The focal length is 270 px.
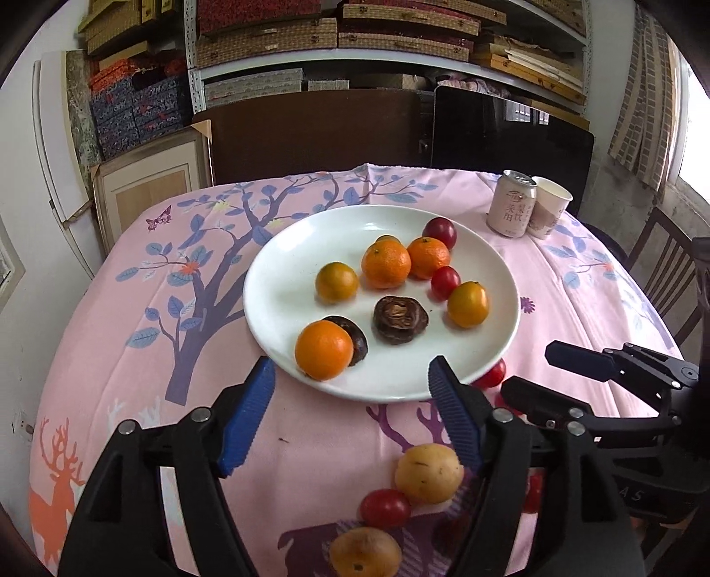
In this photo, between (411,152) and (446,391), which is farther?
(411,152)

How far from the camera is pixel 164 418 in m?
0.168

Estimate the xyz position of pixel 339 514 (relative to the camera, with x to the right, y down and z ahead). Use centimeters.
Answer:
(-0.8, 14.2, 13.3)

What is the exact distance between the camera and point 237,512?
0.127 meters

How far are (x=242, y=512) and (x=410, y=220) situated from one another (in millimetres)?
342

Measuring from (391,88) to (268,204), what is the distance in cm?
83.3

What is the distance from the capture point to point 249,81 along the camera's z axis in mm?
761

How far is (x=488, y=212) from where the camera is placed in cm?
40.3

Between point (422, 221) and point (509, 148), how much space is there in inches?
37.82

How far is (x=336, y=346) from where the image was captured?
0.529 feet

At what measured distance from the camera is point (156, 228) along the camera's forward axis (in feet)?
1.226

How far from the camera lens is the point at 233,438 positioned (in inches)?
2.69

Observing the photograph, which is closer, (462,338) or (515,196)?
(462,338)

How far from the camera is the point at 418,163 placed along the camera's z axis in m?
1.018

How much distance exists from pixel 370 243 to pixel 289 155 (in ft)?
2.688

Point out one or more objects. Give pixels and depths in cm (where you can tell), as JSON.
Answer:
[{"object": "dull orange fruit", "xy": [365, 553]}, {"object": "tomato", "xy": [385, 508], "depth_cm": 11.7}, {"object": "pink cloth", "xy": [133, 311], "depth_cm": 24.4}, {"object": "white plate", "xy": [266, 284], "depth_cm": 24.9}, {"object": "pale yellow fruit", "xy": [428, 473], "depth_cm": 12.6}]

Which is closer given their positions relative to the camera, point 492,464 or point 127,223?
point 492,464

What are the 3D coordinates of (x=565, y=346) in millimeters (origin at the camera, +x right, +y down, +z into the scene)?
(145, 37, 140)
